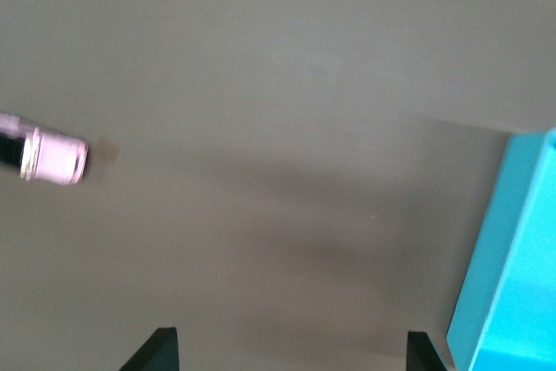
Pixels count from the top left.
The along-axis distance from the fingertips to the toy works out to 31.5cm.
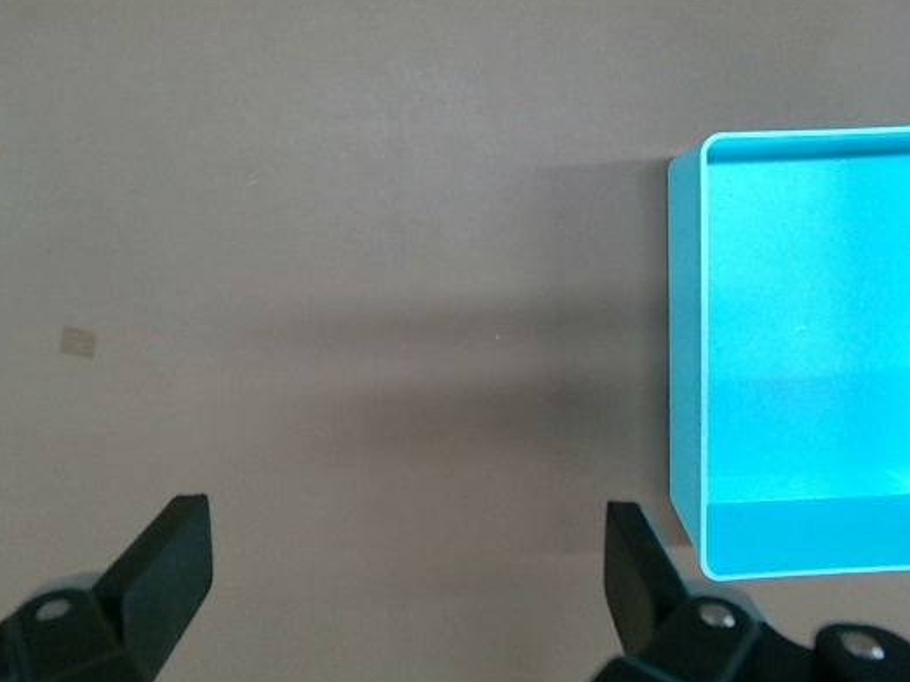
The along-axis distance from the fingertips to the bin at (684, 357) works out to 34.3cm.
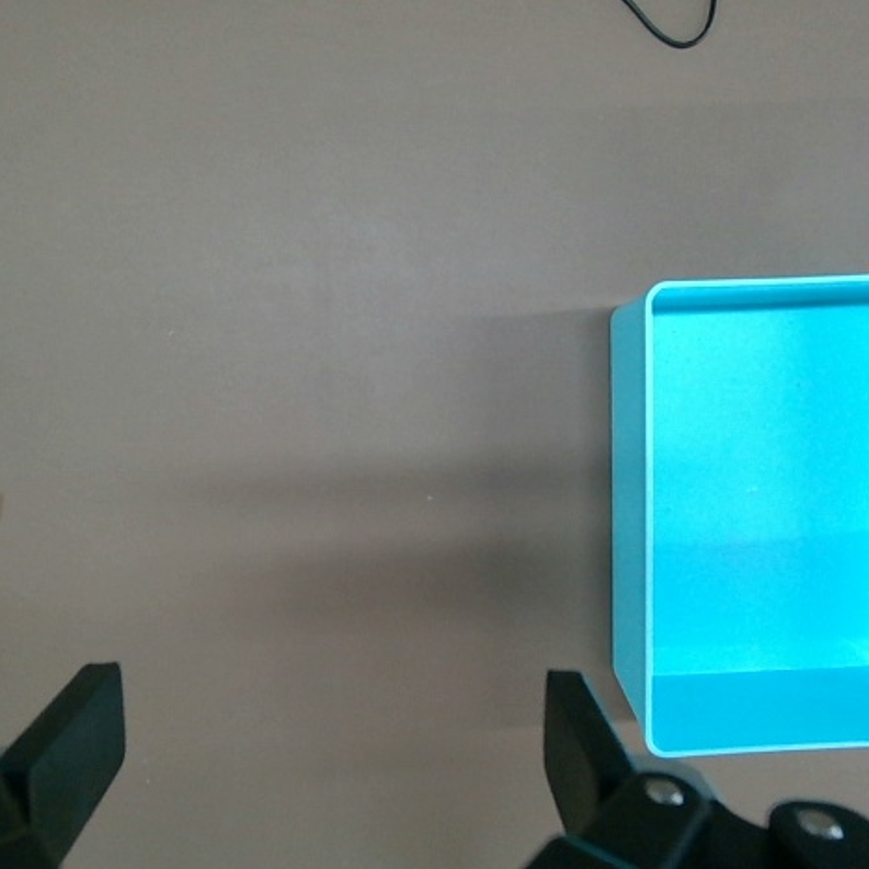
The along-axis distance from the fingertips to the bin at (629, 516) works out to 34.2cm.
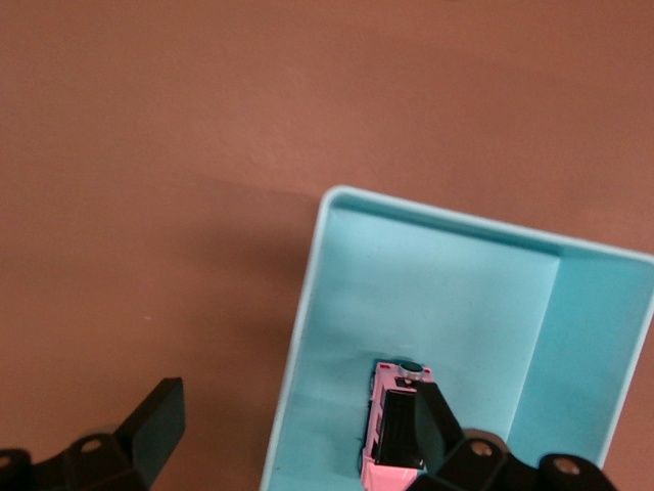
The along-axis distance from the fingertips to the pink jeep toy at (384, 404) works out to 14.9cm.
